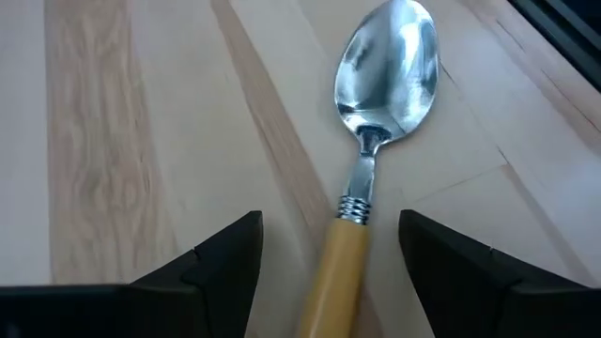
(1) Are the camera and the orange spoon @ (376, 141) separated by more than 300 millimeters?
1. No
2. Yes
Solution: 1.
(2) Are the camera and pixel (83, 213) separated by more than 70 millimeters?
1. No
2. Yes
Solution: 2.
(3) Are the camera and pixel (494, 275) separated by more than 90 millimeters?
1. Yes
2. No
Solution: 2.
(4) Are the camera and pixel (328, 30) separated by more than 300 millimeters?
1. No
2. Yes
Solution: 1.
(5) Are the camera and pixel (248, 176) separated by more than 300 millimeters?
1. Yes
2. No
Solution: 2.
